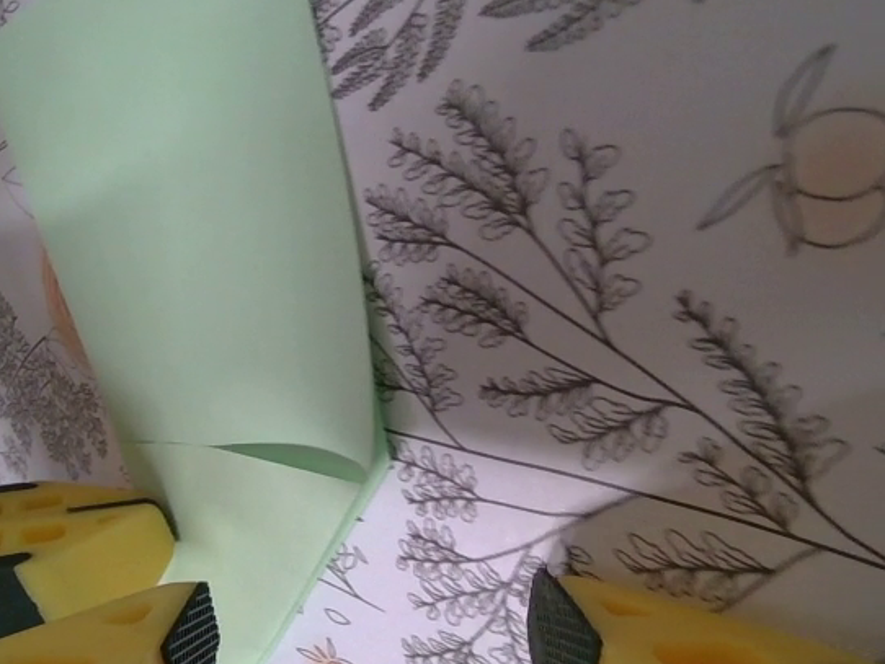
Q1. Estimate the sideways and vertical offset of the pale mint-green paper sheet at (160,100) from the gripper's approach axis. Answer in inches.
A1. Left: 1.6 inches, then up: 2.6 inches.

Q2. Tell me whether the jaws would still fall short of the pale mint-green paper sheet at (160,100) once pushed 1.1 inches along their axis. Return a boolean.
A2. True

